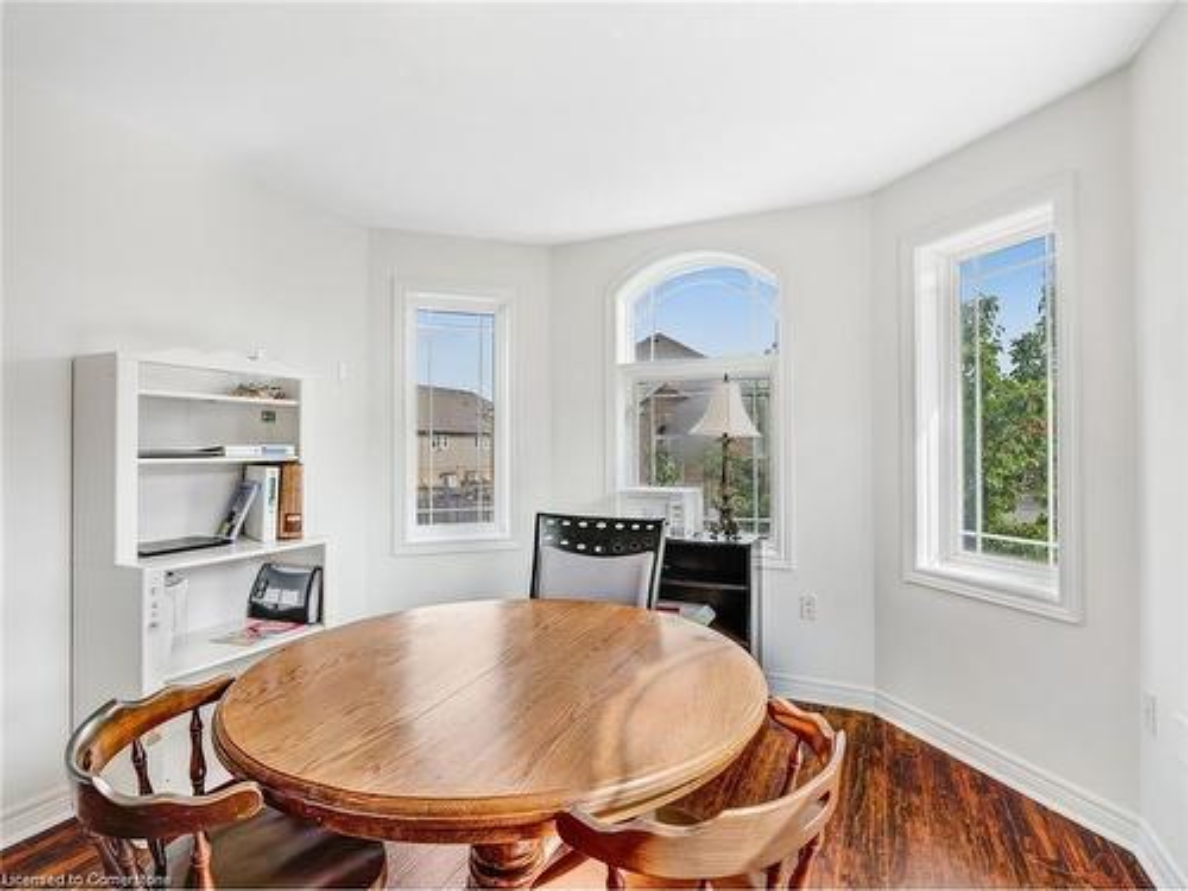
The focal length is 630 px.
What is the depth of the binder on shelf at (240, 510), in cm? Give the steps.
Edge pixels: (251, 479), (226, 541)
Actual size ≈ 27.4 cm
Size in the image = √((251 − 226)² + (541 − 479)²) = 67 px
Depth = focal length × actual size / size in the image = 630 × 27.4 / 67 = 257.6 cm
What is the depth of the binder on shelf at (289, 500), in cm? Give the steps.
Edge pixels: (290, 461), (290, 539)
Actual size ≈ 32.9 cm
Size in the image = 539 − 461 = 78 px
Depth = focal length × actual size / size in the image = 630 × 32.9 / 78 = 265.7 cm
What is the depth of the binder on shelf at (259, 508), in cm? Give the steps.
Edge pixels: (261, 464), (260, 542)
Actual size ≈ 32.2 cm
Size in the image = √((261 − 260)² + (542 − 464)²) = 78 px
Depth = focal length × actual size / size in the image = 630 × 32.2 / 78 = 260.1 cm
